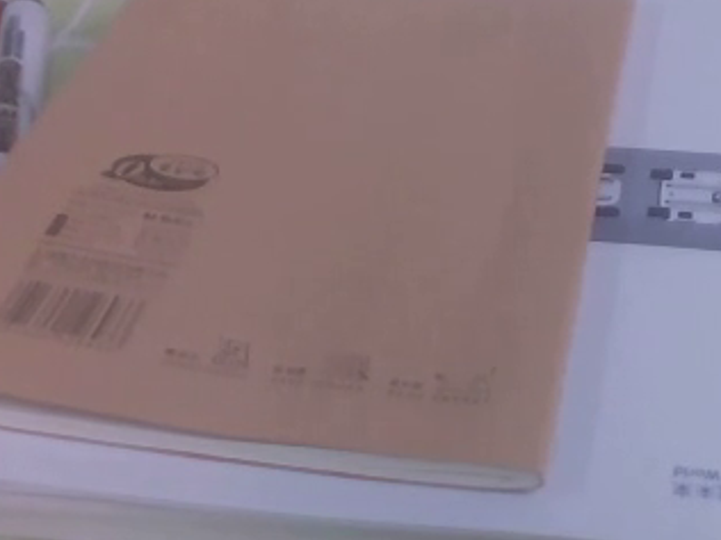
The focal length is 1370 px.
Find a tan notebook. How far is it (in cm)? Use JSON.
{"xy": [288, 231], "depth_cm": 32.2}
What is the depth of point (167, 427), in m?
0.276
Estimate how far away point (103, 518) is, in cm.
28.1
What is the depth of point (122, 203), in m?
0.326
